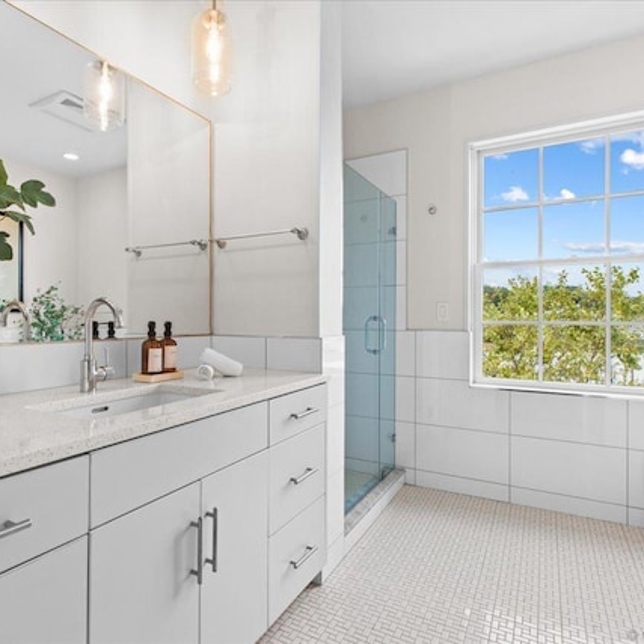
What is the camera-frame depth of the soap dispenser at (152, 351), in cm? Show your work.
Opposite edges: (153, 320), (151, 375)
Real size across the view ≈ 20.6 cm
Size in the image = √((153 − 151)² + (375 − 320)²) = 55 px
Focal length ≈ 450 px
Depth = focal length × real size / size in the image = 450 × 20.6 / 55 = 168.5 cm
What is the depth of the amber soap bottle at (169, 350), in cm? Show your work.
Opposite edges: (168, 321), (171, 372)
Real size across the view ≈ 20.0 cm
Size in the image = √((171 − 168)² + (372 − 321)²) = 51 px
Depth = focal length × real size / size in the image = 450 × 20.0 / 51 = 176.5 cm
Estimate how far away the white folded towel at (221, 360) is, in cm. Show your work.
Opposite edges: (201, 354), (241, 374)
Real size across the view ≈ 17.7 cm
Size in the image = √((241 − 201)² + (374 − 354)²) = 45 px
Depth = focal length × real size / size in the image = 450 × 17.7 / 45 = 177.0 cm
